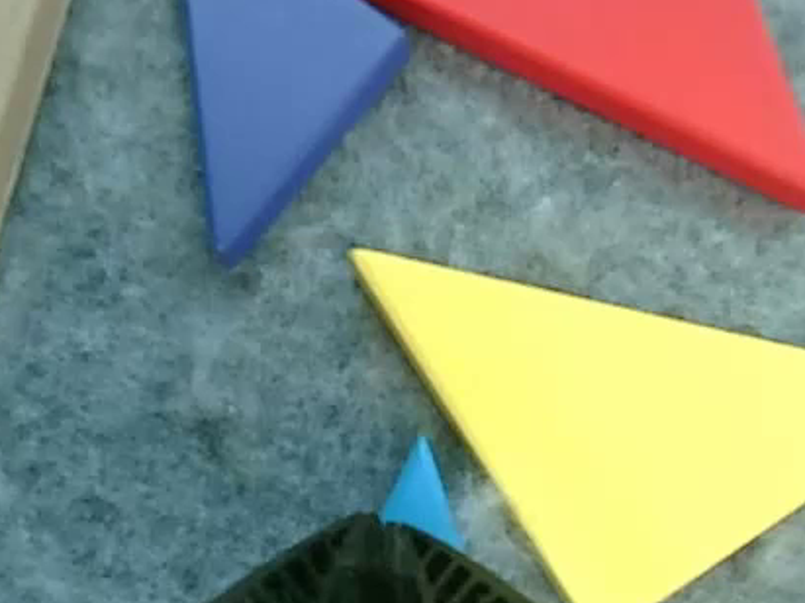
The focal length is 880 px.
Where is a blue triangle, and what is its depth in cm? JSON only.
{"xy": [292, 55], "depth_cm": 13.6}
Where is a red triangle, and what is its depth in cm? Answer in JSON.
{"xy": [619, 6], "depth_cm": 14.1}
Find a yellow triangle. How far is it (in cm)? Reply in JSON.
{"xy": [645, 441], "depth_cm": 13.1}
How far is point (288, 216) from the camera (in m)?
0.14
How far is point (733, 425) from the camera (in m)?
0.13
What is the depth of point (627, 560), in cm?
12.8
